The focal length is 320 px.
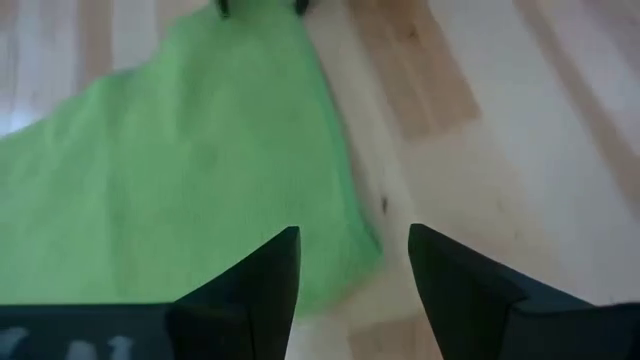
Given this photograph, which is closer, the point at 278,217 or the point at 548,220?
the point at 548,220

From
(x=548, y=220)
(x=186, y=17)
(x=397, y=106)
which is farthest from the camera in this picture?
(x=186, y=17)

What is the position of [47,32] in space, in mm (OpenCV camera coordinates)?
(-242, -133, 282)

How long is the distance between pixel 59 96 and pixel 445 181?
291 millimetres

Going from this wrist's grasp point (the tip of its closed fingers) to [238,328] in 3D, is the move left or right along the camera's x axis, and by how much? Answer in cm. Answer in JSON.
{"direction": "left", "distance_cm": 2.4}

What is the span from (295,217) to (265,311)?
0.316 ft

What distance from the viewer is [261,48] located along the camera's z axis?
197mm

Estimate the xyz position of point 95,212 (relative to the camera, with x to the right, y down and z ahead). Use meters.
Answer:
(-0.146, 0.019, 0.206)

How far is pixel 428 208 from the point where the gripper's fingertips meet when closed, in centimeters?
5.0

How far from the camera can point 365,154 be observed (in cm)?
15.9

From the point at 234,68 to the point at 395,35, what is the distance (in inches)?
3.85

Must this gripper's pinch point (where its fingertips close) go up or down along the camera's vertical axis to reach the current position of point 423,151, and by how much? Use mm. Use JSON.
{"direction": "up", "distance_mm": 34}

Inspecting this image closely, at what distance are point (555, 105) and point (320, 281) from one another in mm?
128

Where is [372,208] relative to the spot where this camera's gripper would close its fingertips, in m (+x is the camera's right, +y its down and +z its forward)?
(0.013, -0.007, 0.042)

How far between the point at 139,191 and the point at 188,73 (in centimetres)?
8.2

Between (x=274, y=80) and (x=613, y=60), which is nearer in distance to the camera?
(x=613, y=60)

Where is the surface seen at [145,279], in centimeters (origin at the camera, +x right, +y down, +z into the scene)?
(-9.9, 5.4, 18.0)

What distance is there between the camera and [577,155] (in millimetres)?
129

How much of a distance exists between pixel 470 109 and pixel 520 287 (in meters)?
0.10

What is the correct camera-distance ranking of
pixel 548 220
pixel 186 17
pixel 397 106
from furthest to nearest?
pixel 186 17, pixel 397 106, pixel 548 220

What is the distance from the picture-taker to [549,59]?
0.467 ft

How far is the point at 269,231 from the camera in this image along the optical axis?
16.3 cm

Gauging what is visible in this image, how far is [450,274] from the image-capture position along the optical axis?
77mm

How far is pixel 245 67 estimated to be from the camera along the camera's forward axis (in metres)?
0.20

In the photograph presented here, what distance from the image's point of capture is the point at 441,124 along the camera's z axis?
0.15 meters

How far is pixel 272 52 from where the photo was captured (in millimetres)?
194

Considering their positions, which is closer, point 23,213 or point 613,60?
point 613,60
